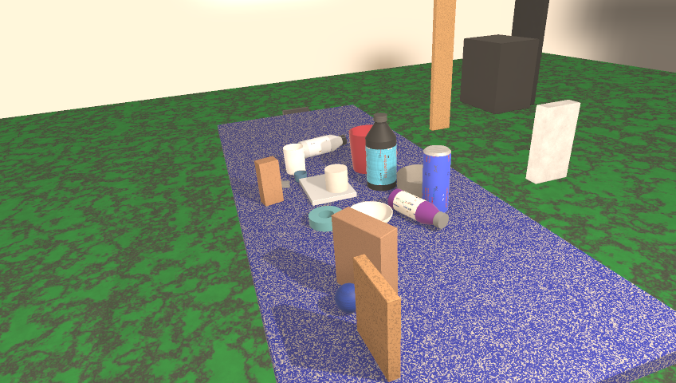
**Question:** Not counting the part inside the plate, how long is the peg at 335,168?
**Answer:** ~5 centimeters.

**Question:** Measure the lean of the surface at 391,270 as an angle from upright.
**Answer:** ~0 deg.

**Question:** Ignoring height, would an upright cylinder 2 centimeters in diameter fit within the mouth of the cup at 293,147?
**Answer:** Yes.

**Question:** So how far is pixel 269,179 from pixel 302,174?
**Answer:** ~16 centimeters.

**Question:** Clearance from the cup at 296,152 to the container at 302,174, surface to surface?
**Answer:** ~2 centimeters.

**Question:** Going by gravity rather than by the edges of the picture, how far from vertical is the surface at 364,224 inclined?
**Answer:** ~90 deg.

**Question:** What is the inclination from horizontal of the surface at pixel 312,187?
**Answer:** ~0 deg.

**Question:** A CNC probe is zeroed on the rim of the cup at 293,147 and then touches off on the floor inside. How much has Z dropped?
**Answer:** ~6 centimeters.

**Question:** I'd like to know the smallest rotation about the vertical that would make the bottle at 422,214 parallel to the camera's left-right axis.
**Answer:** ~53 deg.

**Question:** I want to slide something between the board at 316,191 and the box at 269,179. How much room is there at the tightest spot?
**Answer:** ~5 centimeters.

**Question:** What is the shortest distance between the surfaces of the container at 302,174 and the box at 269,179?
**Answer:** ~8 centimeters.

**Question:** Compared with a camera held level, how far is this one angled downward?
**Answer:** ~26 deg.

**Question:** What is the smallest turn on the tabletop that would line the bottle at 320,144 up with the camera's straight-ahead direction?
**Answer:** ~63 deg.

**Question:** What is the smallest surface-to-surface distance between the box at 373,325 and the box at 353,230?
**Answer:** ~4 centimeters.

